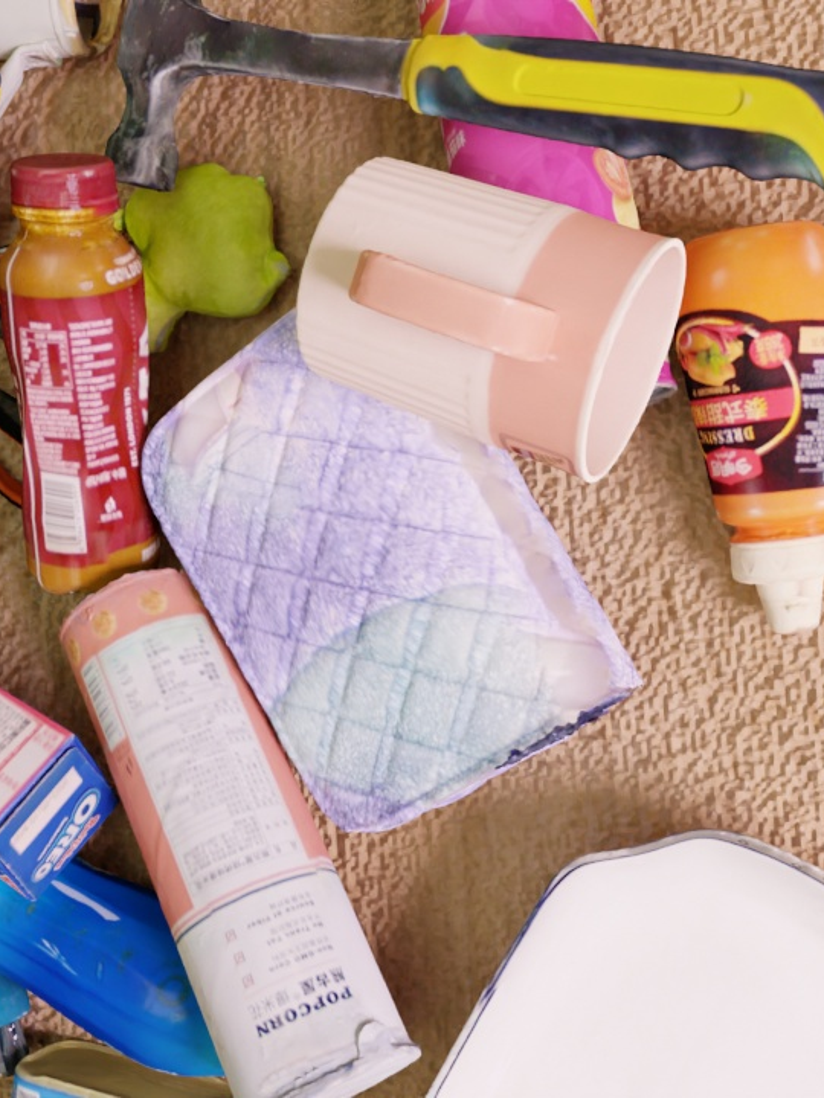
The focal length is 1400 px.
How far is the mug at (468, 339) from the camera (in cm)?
45.2
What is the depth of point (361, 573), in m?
0.516
